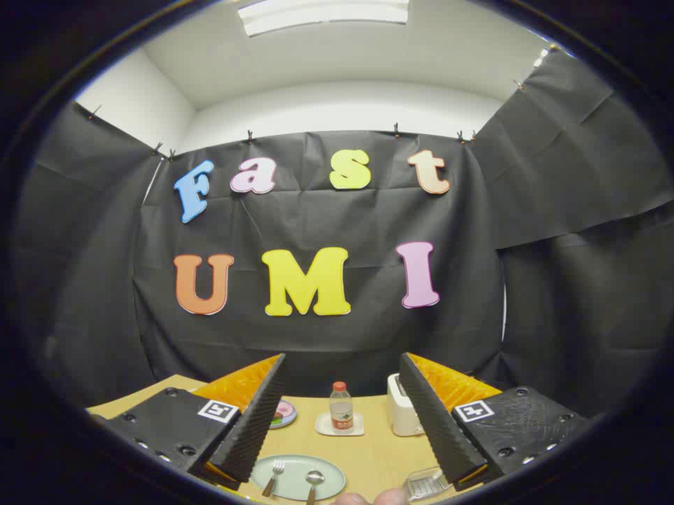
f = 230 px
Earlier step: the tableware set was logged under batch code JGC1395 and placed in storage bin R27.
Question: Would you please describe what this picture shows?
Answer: A wide-angle view between two gripper jaws shows a wooden table with tableware and a bottle, in front of a black cloth backdrop decorated with colourful letters.

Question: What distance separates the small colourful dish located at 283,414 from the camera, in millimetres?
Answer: 524 millimetres

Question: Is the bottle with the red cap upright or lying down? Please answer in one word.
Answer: Upright

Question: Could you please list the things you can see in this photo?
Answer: There is a bottle on a white dish, a plate with a fork and spoon, a colourful dish, a white appliance, large colourful letters on black cloth, and two gripper jaws.

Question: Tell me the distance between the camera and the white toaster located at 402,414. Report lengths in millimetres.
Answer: 377 millimetres

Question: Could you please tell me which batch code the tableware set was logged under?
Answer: Batch code JGC1395

